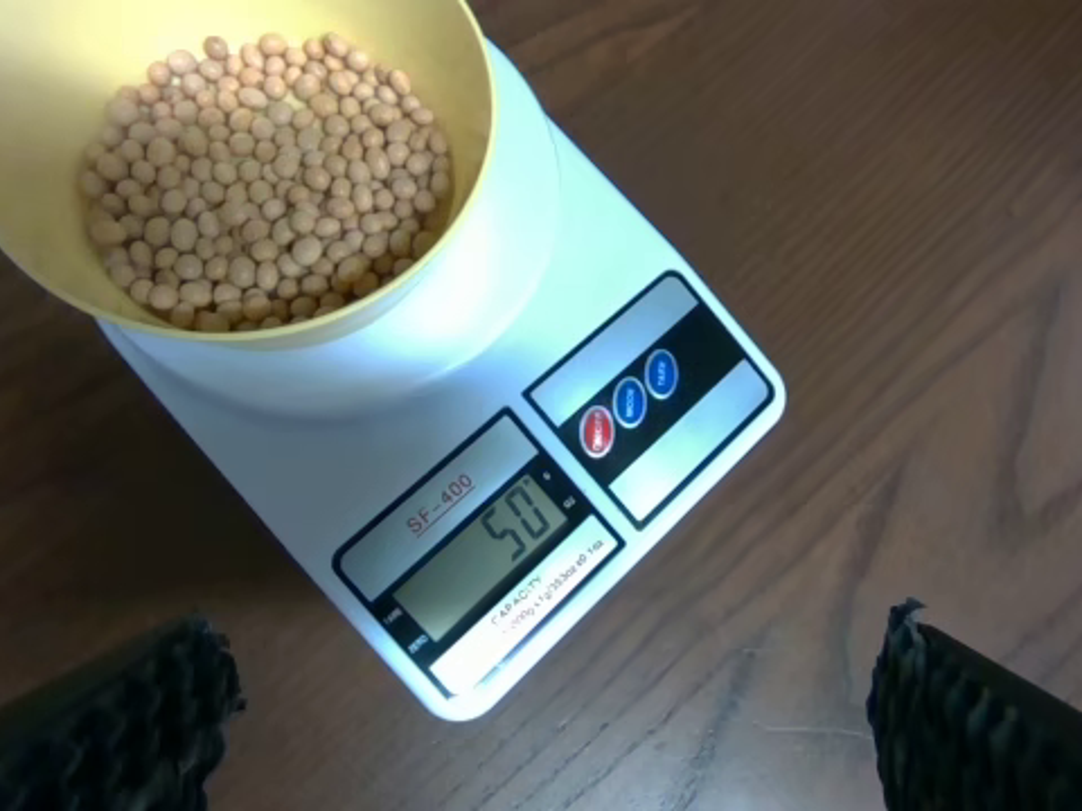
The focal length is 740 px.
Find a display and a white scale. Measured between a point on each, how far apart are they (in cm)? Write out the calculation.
Display: at (517, 526), depth ≈ 21.7 cm
White scale: at (467, 474), depth ≈ 21.6 cm
Offset across the image ≈ 2.1 cm
Depth offset = 21.7 - 21.6 = 0.1 cm
Distance = √(offset across the image² + depth offset²) = √(2.1² + 0.1²) = 2.1 cm
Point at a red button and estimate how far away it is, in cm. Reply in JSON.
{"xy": [596, 424], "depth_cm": 22.8}
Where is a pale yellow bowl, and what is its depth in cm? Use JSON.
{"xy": [50, 52], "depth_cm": 17.0}
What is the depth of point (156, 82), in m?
0.199
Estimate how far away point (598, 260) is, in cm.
23.9
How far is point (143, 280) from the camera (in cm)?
18.1
